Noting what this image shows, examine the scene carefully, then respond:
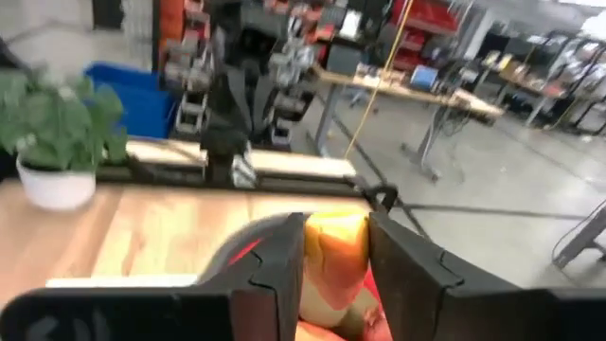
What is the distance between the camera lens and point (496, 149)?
4423 mm

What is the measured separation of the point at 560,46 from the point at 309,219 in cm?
632.2

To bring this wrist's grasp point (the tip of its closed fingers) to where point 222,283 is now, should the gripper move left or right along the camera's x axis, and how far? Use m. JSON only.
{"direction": "left", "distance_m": 0.026}

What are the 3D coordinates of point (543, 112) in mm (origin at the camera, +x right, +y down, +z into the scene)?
(4145, -1044, 5199)

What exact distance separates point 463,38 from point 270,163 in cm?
538.7

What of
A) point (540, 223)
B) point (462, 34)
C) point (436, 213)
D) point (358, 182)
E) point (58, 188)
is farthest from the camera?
point (462, 34)

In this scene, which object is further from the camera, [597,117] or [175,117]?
[597,117]

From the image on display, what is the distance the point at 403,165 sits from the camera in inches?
124.32

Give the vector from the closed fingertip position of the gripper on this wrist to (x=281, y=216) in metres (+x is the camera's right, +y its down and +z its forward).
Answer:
(-0.033, 0.025, 0.195)

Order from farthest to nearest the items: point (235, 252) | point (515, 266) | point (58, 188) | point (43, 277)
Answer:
point (515, 266) → point (58, 188) → point (43, 277) → point (235, 252)

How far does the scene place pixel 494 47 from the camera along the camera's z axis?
487.4 cm

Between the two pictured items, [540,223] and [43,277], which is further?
[540,223]

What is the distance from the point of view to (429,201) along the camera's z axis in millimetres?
2657

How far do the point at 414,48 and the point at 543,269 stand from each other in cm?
378.6

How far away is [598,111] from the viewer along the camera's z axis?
490.4 cm

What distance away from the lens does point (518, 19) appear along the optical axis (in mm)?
4627

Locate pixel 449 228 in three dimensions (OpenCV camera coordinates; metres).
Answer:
(1.133, 0.439, 2.367)

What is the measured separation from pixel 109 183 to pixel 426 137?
9.816 feet

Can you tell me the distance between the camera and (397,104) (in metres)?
5.082

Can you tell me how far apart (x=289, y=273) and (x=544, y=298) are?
47mm

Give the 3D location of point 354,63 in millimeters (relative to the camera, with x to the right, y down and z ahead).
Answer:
(370, -802, 2241)

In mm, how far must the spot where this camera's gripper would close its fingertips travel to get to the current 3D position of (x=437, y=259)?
45

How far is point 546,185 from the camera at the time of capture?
3.687 metres

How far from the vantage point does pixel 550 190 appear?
3544 millimetres

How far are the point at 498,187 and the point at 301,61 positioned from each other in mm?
2604

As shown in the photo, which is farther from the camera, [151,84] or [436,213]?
[436,213]

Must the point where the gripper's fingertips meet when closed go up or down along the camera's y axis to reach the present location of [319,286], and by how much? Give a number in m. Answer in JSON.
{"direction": "down", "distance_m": 0.022}
